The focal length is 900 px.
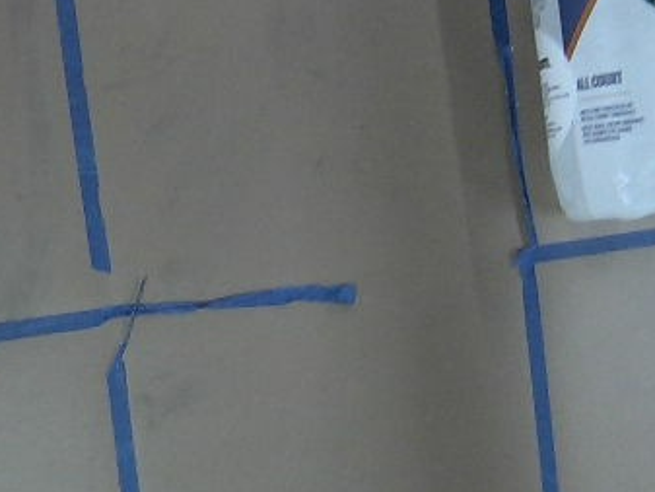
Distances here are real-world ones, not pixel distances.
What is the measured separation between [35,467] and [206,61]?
0.233 m

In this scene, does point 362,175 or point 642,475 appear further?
point 642,475

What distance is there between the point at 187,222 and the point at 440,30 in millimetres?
177

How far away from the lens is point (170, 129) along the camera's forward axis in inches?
18.78

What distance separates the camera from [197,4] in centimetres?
47.9

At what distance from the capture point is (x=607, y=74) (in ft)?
1.522

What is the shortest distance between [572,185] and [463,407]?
0.451ft

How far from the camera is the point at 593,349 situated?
20.98 inches

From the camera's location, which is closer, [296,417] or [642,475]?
[296,417]

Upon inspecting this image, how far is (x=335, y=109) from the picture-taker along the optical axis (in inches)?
19.55

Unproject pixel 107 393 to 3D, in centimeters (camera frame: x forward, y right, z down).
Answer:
(47.3, -11.7, 7.9)

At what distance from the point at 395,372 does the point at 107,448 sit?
16.2 centimetres

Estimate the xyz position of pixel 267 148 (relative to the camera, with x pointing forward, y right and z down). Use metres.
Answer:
(0.489, -0.033, -0.053)

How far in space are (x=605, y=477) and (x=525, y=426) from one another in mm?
59

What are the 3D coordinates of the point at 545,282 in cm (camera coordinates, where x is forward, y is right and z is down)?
(52.6, 12.4, 2.1)

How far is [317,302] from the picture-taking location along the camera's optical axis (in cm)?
49.7

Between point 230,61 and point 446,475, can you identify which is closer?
point 230,61

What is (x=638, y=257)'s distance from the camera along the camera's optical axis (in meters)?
0.538

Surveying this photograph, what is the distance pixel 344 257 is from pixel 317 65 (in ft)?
0.349

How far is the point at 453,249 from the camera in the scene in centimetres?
51.3

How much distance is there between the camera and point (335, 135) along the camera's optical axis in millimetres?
497
